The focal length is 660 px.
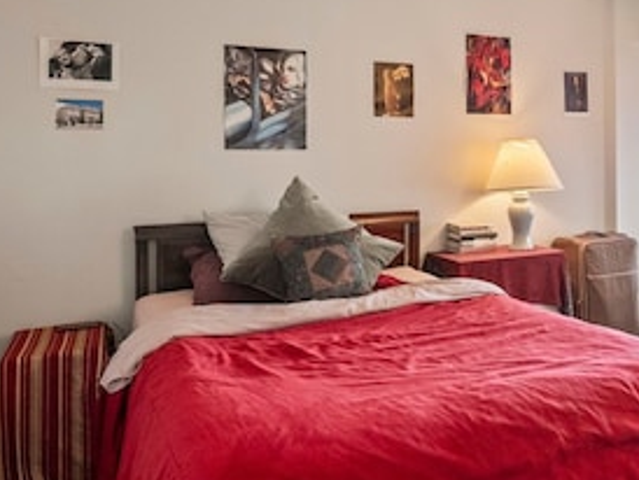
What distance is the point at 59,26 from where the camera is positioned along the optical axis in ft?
10.9

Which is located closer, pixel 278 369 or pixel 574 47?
pixel 278 369

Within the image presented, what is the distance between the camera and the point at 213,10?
350cm

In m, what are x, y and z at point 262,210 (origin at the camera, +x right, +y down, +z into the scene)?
(-0.27, -0.18, 3.68)

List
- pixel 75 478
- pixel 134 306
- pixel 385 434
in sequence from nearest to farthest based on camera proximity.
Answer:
pixel 385 434, pixel 75 478, pixel 134 306

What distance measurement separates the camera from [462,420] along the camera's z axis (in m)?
1.63

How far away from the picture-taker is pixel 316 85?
12.2 feet

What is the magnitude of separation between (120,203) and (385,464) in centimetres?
237

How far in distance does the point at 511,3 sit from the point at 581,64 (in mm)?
697

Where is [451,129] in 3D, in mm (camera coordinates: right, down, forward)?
(841, -703, 4003)

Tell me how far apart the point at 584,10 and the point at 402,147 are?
172cm

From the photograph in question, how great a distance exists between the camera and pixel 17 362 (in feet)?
9.48

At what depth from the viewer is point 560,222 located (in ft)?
14.3

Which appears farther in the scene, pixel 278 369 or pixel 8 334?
pixel 8 334

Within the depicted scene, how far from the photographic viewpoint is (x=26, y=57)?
3297mm

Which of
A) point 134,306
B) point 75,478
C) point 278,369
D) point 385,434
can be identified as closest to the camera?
point 385,434

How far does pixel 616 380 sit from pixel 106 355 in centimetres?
208

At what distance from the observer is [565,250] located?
13.6ft

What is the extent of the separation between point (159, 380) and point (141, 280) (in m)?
1.40

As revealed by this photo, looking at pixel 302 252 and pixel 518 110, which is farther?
pixel 518 110

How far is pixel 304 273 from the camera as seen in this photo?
2999mm

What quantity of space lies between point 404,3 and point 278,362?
8.16 ft

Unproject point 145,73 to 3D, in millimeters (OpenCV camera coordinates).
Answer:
(-838, -858, 3452)
